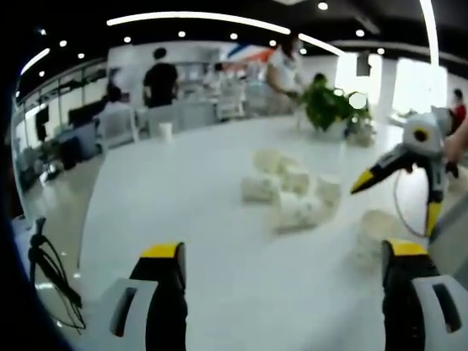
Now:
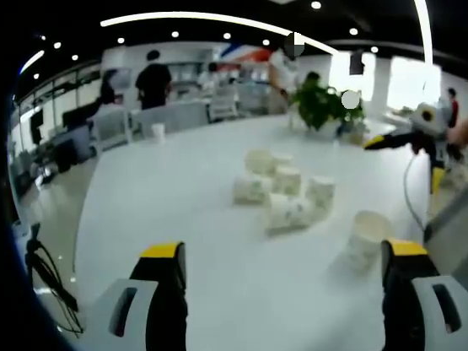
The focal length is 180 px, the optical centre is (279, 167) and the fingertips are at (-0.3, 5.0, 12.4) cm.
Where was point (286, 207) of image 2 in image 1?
[296, 206]
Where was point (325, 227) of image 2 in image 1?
[334, 226]
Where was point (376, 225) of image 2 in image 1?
[384, 224]
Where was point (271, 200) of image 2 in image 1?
[280, 199]
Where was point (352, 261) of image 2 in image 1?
[360, 260]
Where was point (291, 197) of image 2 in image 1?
[300, 196]
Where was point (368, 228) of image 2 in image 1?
[376, 227]
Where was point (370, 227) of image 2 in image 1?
[378, 226]
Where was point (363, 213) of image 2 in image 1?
[372, 213]
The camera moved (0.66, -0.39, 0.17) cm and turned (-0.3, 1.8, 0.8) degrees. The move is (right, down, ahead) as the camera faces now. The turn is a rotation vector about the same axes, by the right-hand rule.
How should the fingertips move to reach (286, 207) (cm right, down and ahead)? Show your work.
In image 1: (296, 206)
Lens distortion: small
With the camera's turn undone = (296, 206) rotated by (0.3, -1.8, -0.8) degrees = (291, 205)
Disparity in x = 291 − 286 = 5 px, too small to triangulate
Estimated depth ≈ 31.3 cm
Right of the camera ≈ 1.4 cm
Down from the camera ≈ 7.1 cm
Offset = (right, down, depth) − fingertips = (1.4, 7.1, 31.3) − (-0.3, 5.0, 12.4) = (1.7, 2.1, 18.9) cm
Would closing now pinch that exact spot? no
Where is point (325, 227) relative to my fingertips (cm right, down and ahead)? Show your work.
In image 1: (334, 226)
Lens distortion: small
With the camera's turn undone = (334, 226) rotated by (0.3, -1.8, -0.8) degrees = (329, 224)
Disparity in x = 329 − 325 = 4 px, too small to triangulate
Estimated depth ≈ 34.7 cm
Right of the camera ≈ 9.6 cm
Down from the camera ≈ 12.4 cm
Offset = (right, down, depth) − fingertips = (9.6, 12.4, 34.7) − (-0.3, 5.0, 12.4) = (9.9, 7.4, 22.3) cm
Would closing now pinch that exact spot? no
